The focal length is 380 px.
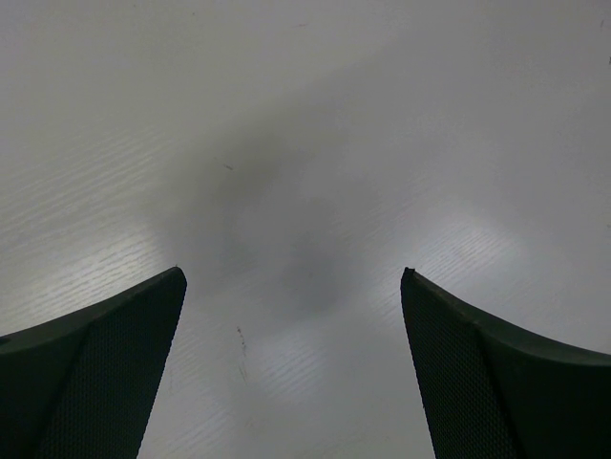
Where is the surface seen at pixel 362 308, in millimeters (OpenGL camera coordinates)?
(46, -61, -305)

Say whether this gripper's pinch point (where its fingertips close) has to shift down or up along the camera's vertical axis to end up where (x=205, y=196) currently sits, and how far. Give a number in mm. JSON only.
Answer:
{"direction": "up", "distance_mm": 43}

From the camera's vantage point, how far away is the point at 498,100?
1.081 ft

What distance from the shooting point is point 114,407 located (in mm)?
95

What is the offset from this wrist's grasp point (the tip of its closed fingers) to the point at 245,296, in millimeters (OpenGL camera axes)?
(-38, -31, -131)

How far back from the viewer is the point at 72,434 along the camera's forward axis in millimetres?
78

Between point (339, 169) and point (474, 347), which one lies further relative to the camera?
point (339, 169)

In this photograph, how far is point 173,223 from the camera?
0.866 feet

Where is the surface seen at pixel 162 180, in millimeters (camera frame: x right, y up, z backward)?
(-100, 37, -261)

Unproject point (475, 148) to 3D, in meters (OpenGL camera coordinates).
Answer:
(0.149, 0.074, -0.326)

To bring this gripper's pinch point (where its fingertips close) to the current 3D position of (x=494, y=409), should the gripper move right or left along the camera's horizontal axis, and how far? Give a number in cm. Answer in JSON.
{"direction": "right", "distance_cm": 4.4}

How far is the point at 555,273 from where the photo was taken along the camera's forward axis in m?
0.356

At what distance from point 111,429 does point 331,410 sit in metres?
0.240

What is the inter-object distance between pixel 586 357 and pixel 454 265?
270 mm

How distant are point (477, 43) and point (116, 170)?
310 mm

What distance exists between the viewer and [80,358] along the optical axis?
80 millimetres

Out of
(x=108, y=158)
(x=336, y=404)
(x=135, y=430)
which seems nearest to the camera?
(x=135, y=430)

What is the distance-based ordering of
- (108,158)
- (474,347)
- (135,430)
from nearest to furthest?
(474,347)
(135,430)
(108,158)

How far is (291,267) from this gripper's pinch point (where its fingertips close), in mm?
139

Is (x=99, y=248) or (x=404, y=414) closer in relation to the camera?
(x=99, y=248)

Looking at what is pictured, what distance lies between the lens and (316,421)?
11.81 inches

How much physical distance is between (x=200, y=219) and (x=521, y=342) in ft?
0.749

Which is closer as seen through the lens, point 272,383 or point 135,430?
point 135,430

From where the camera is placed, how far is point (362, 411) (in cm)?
31.0

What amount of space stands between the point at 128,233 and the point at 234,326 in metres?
0.100

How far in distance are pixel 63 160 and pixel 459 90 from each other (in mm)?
309

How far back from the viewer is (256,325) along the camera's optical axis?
0.283 meters
